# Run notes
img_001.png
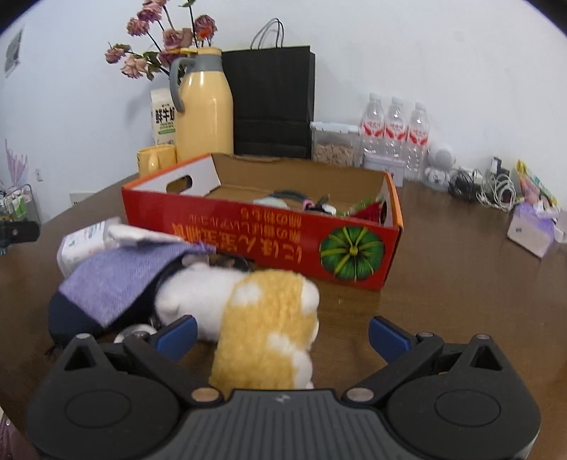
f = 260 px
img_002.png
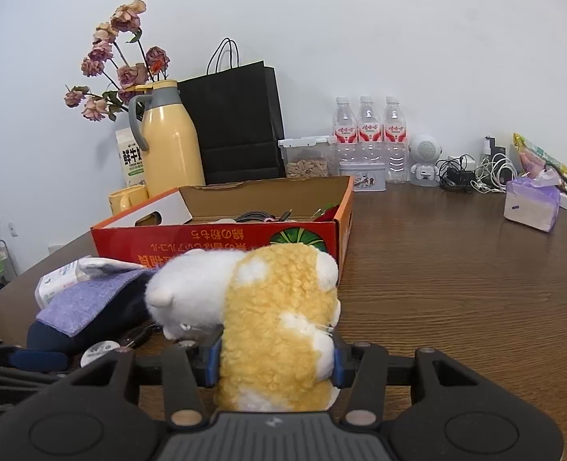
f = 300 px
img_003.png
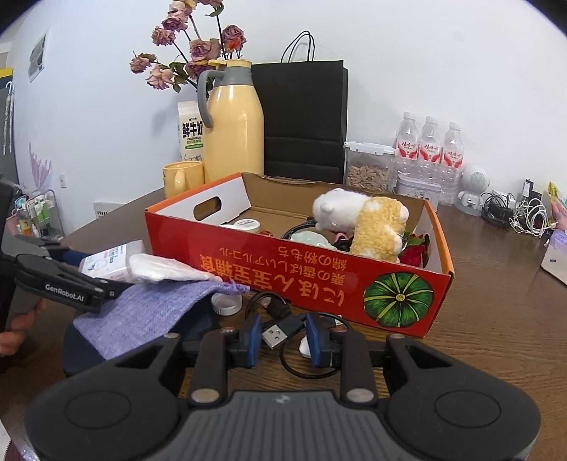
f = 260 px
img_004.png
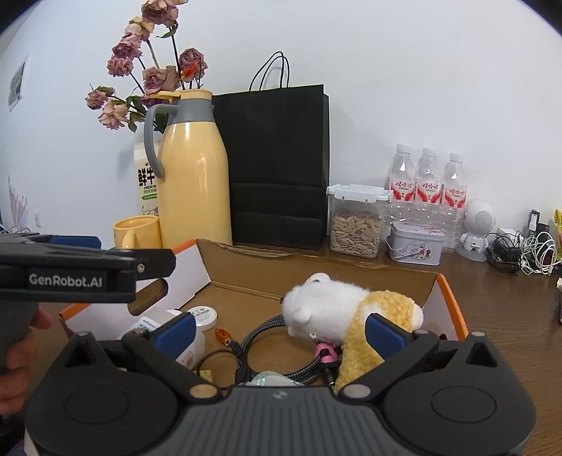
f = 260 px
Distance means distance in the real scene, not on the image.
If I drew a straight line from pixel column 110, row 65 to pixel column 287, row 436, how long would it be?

73 centimetres

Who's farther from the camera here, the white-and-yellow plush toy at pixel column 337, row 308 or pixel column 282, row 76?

Pixel column 282, row 76.

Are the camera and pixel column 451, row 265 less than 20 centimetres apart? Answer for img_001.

nope

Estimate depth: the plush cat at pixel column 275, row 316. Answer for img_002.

I'd say 11 centimetres.

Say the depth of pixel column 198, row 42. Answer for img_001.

48 centimetres, roughly.

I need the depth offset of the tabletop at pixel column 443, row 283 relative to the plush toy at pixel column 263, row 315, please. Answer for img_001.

Looks like 12 centimetres.

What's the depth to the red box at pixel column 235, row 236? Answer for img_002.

About 28 centimetres.

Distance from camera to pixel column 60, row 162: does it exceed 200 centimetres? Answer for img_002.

nope

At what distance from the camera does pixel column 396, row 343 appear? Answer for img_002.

20 centimetres, roughly.

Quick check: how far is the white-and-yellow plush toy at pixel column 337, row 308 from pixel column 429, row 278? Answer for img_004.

My estimate is 14 centimetres.

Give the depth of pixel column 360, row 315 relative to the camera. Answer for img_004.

Close to 19 centimetres.

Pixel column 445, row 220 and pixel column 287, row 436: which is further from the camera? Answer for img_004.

Looks like pixel column 445, row 220.

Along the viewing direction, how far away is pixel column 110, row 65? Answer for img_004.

Roughly 40 centimetres from the viewpoint.

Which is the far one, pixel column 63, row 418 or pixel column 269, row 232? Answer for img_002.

Looks like pixel column 269, row 232.

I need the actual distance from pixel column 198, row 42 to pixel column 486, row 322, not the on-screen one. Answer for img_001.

Best guess: 79 centimetres.

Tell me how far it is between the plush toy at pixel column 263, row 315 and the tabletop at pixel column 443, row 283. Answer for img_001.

Close to 23 centimetres.

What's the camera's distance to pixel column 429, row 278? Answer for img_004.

The camera is 27 centimetres from pixel column 429, row 278.

